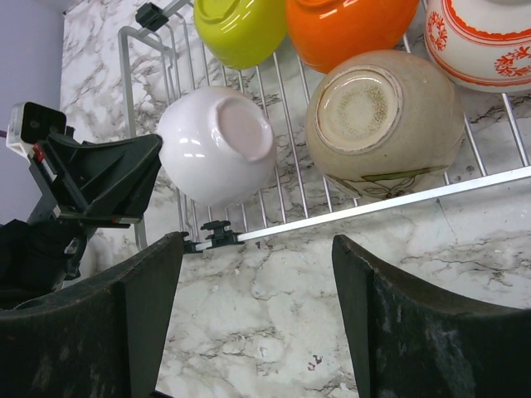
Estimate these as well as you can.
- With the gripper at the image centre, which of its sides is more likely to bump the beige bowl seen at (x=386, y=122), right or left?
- right
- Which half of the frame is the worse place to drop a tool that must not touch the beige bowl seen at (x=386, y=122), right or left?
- right
